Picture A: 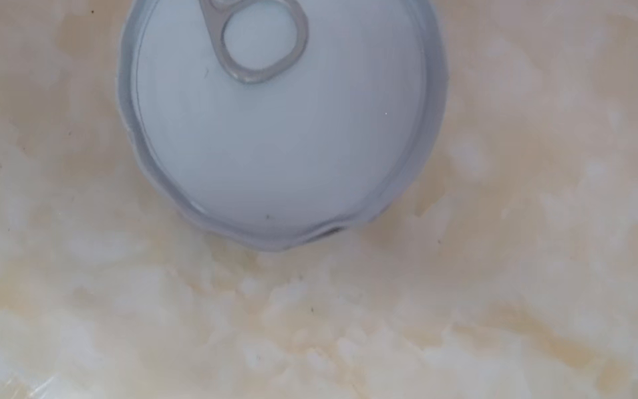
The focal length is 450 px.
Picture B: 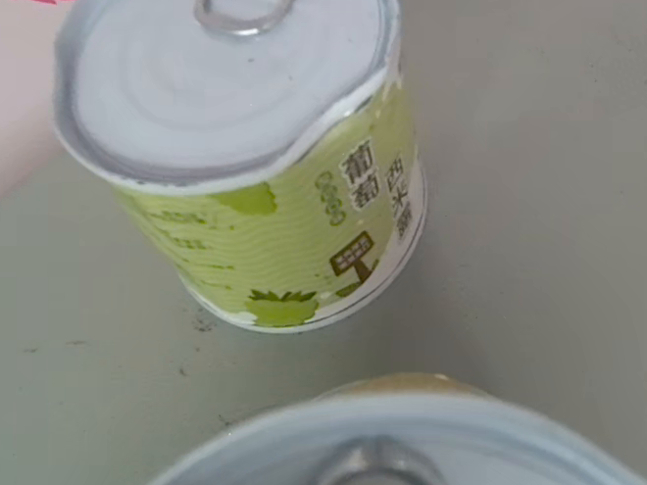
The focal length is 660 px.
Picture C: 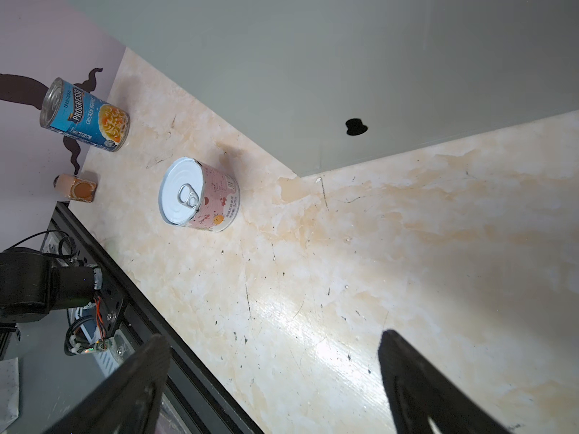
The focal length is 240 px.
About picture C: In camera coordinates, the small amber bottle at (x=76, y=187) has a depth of 449 mm.
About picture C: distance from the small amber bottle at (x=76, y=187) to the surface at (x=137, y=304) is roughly 274 mm
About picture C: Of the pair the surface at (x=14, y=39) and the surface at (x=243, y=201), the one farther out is the surface at (x=14, y=39).
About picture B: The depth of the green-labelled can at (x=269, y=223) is 133 mm.
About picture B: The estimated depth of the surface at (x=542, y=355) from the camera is 155 mm.
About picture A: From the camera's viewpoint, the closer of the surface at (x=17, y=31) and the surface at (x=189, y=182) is the surface at (x=189, y=182).
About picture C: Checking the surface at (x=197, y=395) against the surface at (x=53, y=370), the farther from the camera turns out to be the surface at (x=53, y=370).
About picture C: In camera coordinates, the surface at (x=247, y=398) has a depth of 257 mm.
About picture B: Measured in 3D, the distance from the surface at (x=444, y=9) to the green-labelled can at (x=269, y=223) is 122 mm.
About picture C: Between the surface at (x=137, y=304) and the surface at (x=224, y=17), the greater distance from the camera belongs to the surface at (x=137, y=304).
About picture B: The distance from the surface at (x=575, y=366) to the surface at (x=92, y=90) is 122 mm.
